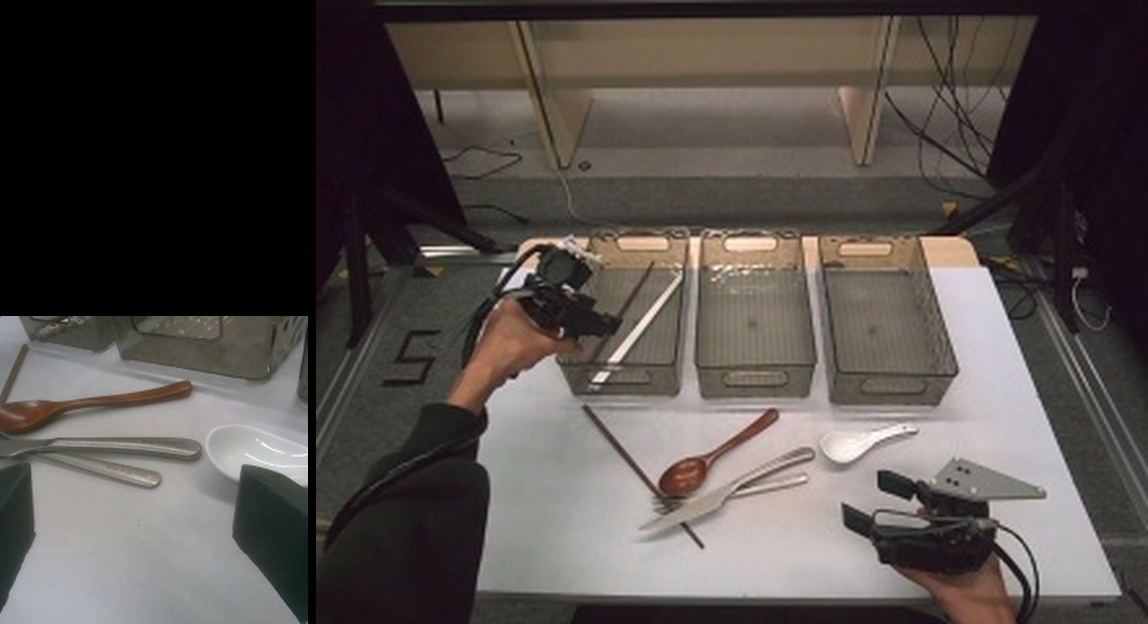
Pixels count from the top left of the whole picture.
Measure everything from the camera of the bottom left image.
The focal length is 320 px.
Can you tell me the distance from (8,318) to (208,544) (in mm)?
506

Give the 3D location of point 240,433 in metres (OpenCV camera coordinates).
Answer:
(0.050, -0.022, 0.201)

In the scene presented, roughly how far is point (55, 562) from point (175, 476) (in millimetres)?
90

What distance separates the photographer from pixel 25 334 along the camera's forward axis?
433 mm

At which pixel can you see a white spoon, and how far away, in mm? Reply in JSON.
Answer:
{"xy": [280, 455], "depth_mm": 197}

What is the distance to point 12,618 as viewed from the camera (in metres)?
0.160

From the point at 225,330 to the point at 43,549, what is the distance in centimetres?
19.6

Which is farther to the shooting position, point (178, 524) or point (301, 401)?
point (301, 401)

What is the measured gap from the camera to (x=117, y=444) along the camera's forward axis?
229 millimetres

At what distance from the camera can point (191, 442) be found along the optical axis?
221 mm

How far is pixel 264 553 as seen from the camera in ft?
0.299

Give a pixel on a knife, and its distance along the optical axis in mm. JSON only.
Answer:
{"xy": [88, 444], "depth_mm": 232}

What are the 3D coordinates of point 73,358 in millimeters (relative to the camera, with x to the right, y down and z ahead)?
(-91, -126, 351)

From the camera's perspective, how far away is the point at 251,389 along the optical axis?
255mm

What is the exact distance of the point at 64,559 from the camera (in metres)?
0.179

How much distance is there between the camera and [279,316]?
227 mm

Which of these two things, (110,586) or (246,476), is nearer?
(246,476)

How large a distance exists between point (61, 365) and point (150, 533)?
0.244m

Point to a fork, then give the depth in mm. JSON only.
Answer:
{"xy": [103, 469], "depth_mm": 219}

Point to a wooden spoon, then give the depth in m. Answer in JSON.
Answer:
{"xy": [88, 405], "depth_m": 0.271}

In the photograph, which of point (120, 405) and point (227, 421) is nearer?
point (227, 421)
